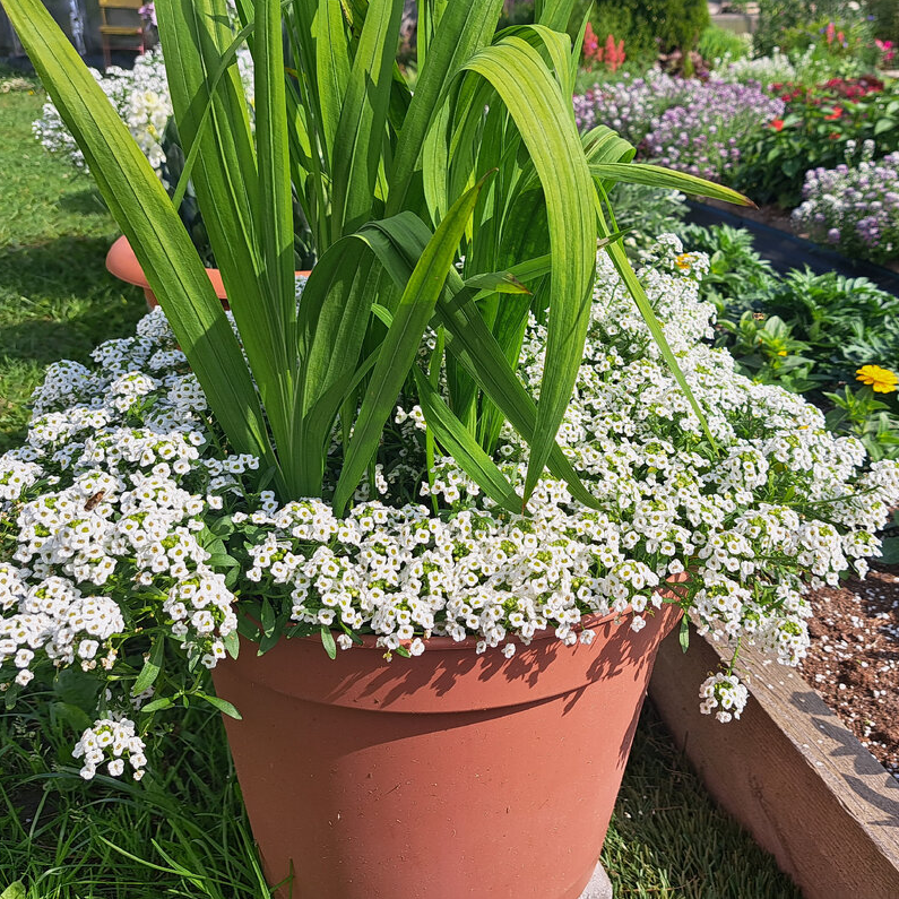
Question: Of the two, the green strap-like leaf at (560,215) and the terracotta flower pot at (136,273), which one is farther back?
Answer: the terracotta flower pot

